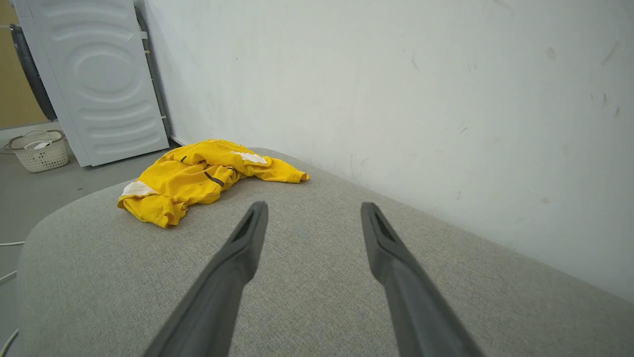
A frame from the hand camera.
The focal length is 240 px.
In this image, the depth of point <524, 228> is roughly 41 centimeters.
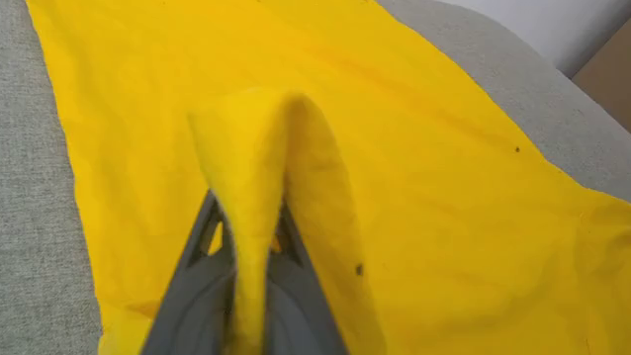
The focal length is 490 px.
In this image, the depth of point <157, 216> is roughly 21 centimeters.
